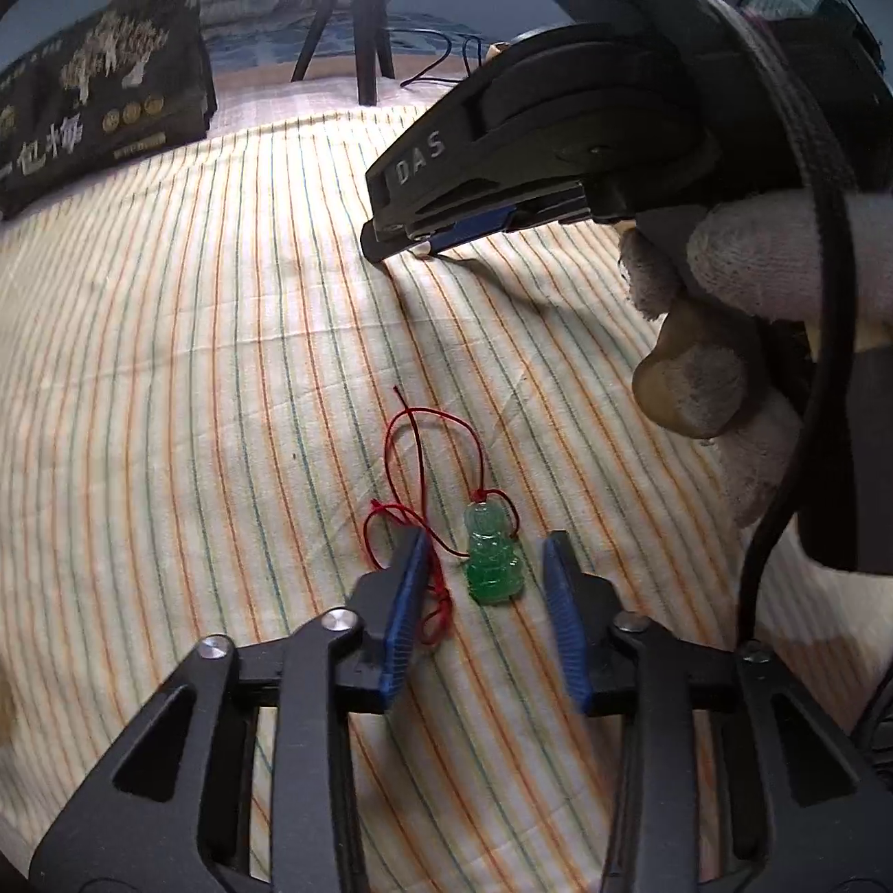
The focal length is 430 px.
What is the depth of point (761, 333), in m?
0.083
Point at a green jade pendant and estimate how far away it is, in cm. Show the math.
Position in the image: (493, 557)
Edges: (481, 500), (501, 603)
Apparent span = sqrt((501 - 481)^2 + (603 - 500)^2) = 105 px
Real span ≈ 3.2 cm
Distance = focal length * real span / apparent span = 430 * 3.2 / 105 = 13.1 cm
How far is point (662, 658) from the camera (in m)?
0.063
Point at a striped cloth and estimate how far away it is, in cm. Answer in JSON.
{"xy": [207, 385], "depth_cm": 12.7}
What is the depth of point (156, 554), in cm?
9.9
